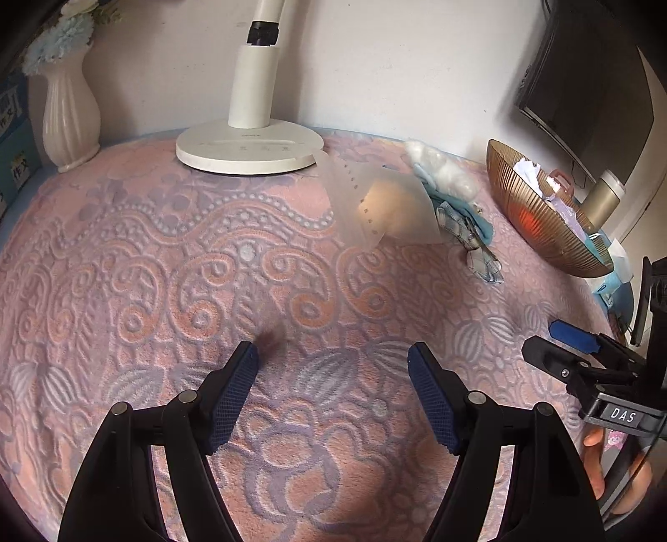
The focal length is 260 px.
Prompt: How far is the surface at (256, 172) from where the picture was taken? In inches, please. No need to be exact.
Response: Looks like 7 inches.

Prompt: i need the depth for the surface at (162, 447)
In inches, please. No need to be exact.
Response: 3 inches.

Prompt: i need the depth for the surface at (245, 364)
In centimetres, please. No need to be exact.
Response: That's 10 centimetres.

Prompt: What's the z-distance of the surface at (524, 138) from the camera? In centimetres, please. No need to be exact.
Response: 38 centimetres.

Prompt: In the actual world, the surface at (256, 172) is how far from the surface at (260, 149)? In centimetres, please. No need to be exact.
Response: Looks like 3 centimetres.

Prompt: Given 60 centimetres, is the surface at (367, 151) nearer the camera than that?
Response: yes

